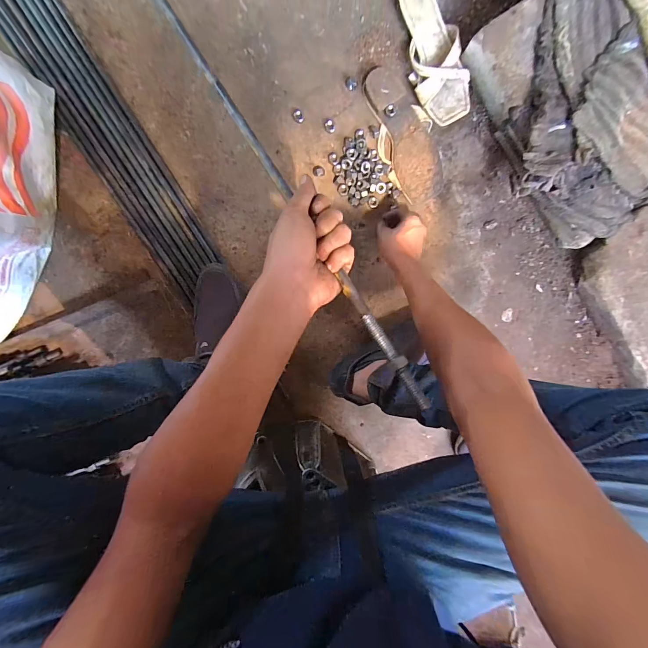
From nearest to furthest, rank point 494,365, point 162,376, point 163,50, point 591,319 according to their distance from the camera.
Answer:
point 494,365 < point 162,376 < point 163,50 < point 591,319

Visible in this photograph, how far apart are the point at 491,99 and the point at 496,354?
51.0 centimetres

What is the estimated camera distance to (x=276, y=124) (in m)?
0.598

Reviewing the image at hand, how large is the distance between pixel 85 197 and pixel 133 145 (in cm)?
12.9

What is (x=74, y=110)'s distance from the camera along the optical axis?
1.851ft

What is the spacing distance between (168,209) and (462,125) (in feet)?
1.862

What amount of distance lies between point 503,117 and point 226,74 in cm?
50.0

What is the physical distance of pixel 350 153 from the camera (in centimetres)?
60.0

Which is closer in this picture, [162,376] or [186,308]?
[162,376]

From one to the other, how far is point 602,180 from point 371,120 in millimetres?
415

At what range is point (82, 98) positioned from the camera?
1.853 ft

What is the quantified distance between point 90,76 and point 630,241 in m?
1.001

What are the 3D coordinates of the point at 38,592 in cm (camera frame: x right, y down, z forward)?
(-21.5, 20.3, 24.5)

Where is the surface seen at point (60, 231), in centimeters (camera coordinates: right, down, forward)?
(-48.1, -17.0, 59.4)

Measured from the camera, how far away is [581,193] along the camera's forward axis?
56.5 cm

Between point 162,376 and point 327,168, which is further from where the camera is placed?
point 327,168

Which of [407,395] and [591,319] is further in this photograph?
[591,319]

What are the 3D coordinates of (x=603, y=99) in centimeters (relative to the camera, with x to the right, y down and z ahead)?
(44.9, -36.1, 52.3)

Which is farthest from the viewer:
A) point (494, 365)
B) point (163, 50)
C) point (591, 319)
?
point (591, 319)

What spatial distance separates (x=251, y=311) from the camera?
27.9 cm

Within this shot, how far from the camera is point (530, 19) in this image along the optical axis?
1.770 ft

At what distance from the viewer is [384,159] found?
0.612m

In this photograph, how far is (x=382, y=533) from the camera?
1.172 feet
